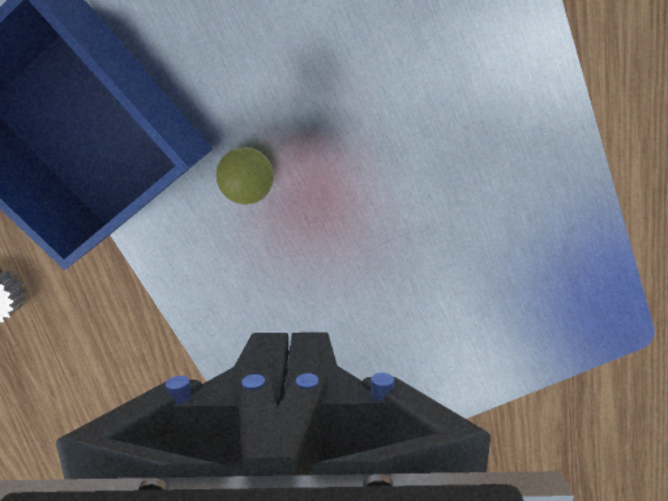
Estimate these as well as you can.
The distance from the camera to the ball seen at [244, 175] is 331 millimetres.
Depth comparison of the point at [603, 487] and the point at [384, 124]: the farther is the point at [603, 487].
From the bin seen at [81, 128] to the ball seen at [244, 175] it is 126 millimetres.
